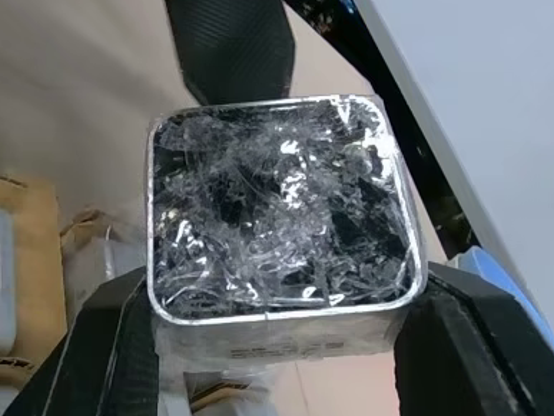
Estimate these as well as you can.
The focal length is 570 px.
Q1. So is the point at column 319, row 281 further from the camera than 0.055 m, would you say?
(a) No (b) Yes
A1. b

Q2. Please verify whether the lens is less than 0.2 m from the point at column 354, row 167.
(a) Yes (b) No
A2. a

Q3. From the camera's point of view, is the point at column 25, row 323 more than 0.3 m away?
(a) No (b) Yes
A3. a

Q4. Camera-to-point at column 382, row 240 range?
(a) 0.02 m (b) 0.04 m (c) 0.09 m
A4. c

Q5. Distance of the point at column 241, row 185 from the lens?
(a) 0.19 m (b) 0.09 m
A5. b

